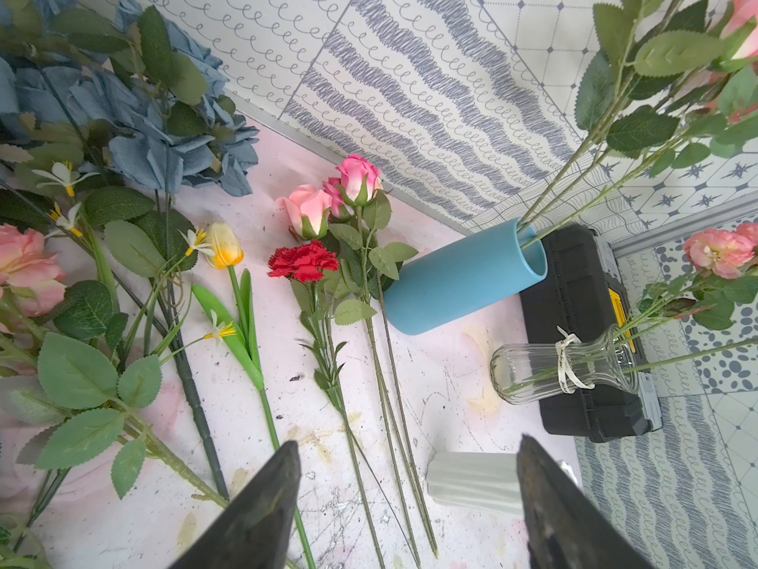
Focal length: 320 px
Q1. Imagine a barrier running down the right edge of the frame. Which would be nearer to it sideways, the blue vase or the red carnation?
A1. the blue vase

Q2. If you index the photo as a matrix with rows counted from the top, does the salmon-pink rose near (752, 48) sit in an earlier row than the blue vase?
A2. yes

Q3. If the red carnation and the blue vase traded places in a tray, with the blue vase moving to where the red carnation is, which way in the image would the blue vase move, left or right?
A3. left

Q4. Would a small pan to the right move the salmon-pink rose near (752, 48) closer to the edge of the picture?
A4. no

